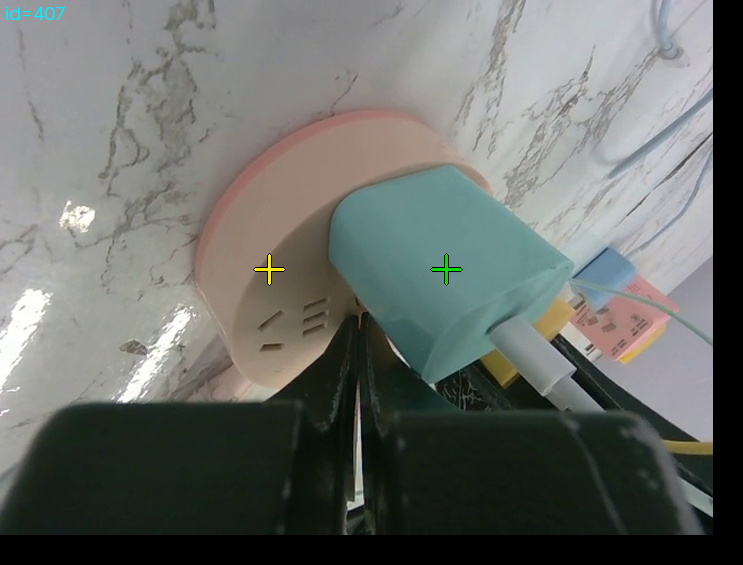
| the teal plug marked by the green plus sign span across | 4.2 centimetres |
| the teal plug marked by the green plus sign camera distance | 9.5 centimetres |
